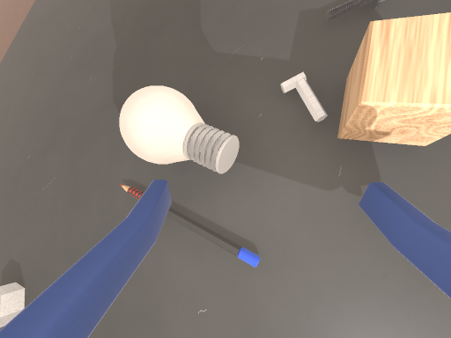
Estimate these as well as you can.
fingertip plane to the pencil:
0.007 m.
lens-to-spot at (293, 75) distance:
0.138 m.
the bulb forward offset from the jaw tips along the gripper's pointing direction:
0.027 m.
